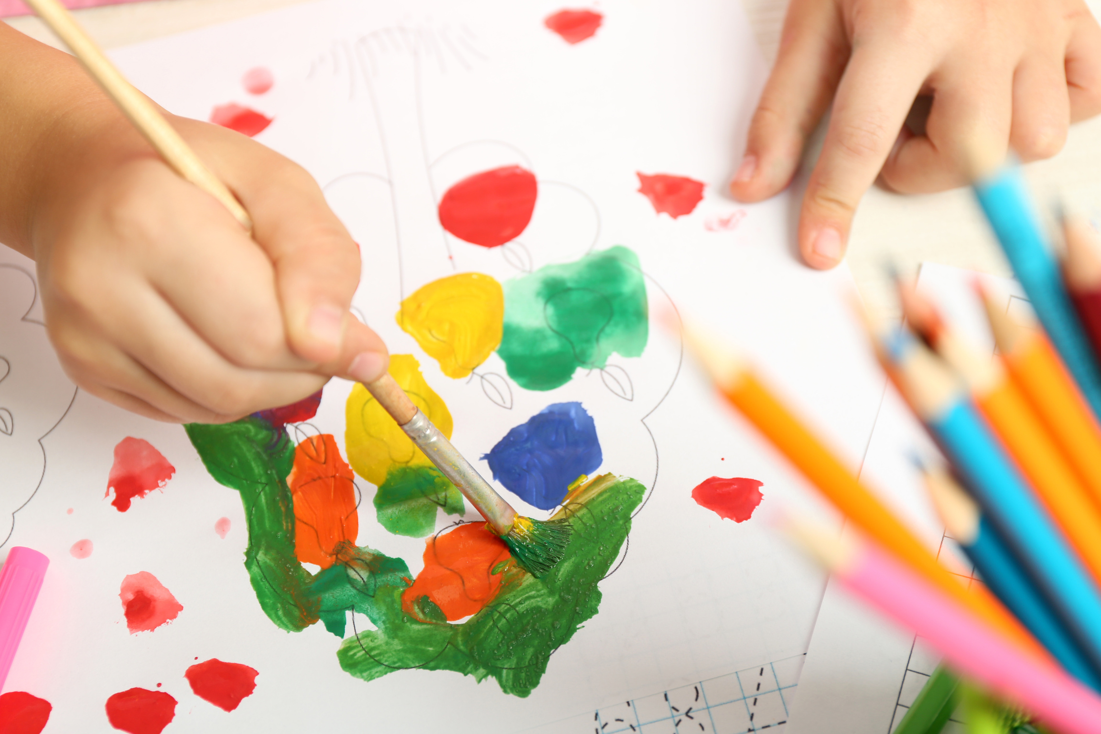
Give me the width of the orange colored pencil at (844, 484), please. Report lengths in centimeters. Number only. 0.7
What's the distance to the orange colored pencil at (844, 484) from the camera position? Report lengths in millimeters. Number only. 205
